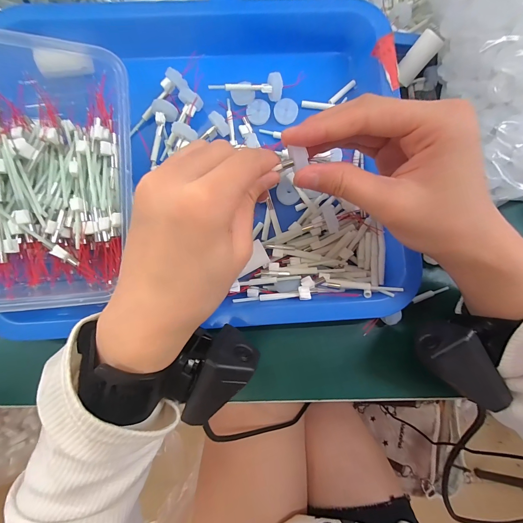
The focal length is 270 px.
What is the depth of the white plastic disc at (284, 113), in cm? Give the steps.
Opposite edges: (286, 97), (286, 125)
Real size ≈ 2.4 cm
Size in pixels = 125 - 97 = 28 px
Depth = focal length · real size / size in pixels = 270 · 2.4 / 28 = 23.1 cm
